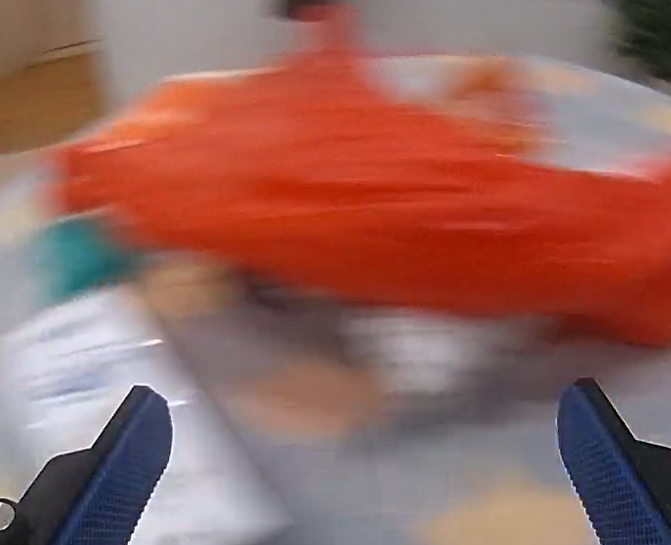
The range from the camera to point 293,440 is 244 millimeters.
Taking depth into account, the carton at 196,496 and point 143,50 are 1803 millimeters apart.
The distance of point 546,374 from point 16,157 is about 2292 millimeters.
